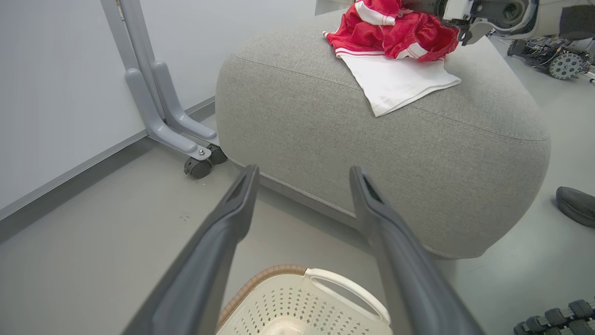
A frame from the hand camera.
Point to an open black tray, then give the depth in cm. I don't see the open black tray anywhere in the frame.
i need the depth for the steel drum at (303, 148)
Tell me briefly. I don't see the steel drum anywhere in the frame.
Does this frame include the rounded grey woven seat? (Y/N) Y
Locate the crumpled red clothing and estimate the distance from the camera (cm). (395, 35), 32.2 cm
